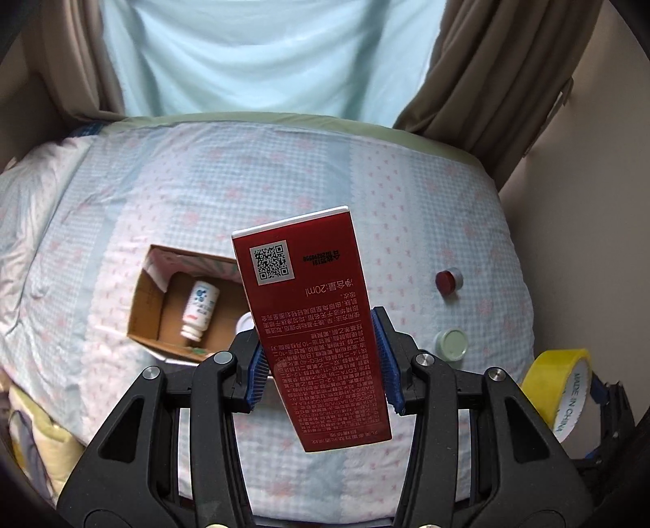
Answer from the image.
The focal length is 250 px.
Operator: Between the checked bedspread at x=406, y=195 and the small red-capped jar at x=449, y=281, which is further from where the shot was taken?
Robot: The more distant is the checked bedspread.
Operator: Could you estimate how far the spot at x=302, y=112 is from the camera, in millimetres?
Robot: Looks like 915 mm.
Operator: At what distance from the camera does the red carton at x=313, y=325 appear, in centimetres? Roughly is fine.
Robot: 8 cm or so.
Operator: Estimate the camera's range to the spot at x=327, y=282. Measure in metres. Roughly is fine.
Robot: I'd estimate 0.08 m.
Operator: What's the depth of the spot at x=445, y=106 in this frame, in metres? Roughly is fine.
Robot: 0.62 m from the camera.
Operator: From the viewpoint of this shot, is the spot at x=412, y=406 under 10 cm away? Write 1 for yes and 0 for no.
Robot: 1
